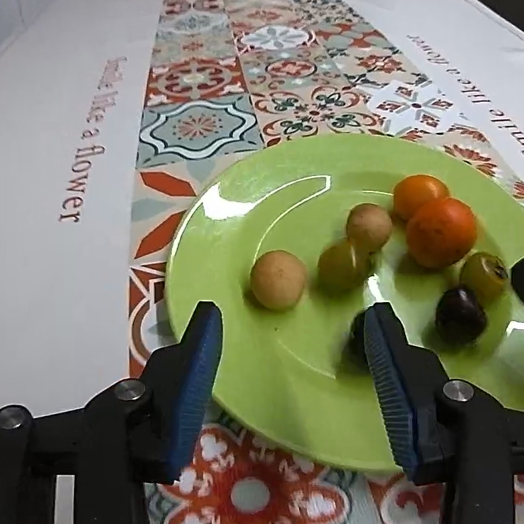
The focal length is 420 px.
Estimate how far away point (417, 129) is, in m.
0.333
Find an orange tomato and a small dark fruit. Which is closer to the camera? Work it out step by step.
Orange tomato: at (442, 231), depth ≈ 20.0 cm
Small dark fruit: at (460, 316), depth ≈ 17.8 cm
Comparison: 17.8 < 20.0
Answer: small dark fruit
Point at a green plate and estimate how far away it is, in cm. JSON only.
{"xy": [284, 377], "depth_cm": 17.2}
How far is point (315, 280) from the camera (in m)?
0.217
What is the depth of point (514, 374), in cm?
16.4
